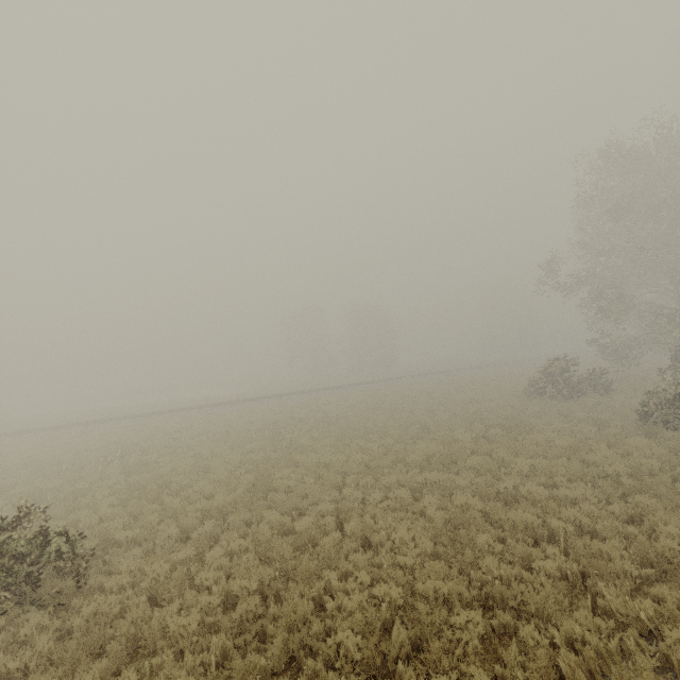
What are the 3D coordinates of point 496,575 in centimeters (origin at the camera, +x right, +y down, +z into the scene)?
(304, 456, 659)

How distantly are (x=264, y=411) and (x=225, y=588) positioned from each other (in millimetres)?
21594

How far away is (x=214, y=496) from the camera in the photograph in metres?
12.1

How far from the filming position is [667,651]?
459 cm

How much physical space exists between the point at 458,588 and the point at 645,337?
3129 centimetres

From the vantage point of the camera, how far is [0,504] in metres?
12.7

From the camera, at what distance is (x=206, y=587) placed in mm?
7336

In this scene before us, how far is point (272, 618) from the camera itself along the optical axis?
6.22 metres

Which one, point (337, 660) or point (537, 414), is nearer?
point (337, 660)

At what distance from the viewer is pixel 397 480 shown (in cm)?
1224

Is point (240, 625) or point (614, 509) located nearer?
point (240, 625)

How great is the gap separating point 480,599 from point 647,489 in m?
5.88

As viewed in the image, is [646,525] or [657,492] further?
[657,492]

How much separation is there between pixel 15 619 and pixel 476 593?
336 inches

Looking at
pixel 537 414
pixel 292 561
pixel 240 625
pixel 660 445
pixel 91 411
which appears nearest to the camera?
pixel 240 625

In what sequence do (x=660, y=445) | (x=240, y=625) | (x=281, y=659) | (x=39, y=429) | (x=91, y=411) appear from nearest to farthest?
(x=281, y=659)
(x=240, y=625)
(x=660, y=445)
(x=39, y=429)
(x=91, y=411)

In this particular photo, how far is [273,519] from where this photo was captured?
912cm

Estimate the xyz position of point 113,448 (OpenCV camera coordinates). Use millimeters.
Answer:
(-12572, 6036, 18844)

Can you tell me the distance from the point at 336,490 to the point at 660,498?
29.5 ft

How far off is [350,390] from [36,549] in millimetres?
30646

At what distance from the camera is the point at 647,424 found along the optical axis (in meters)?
14.1
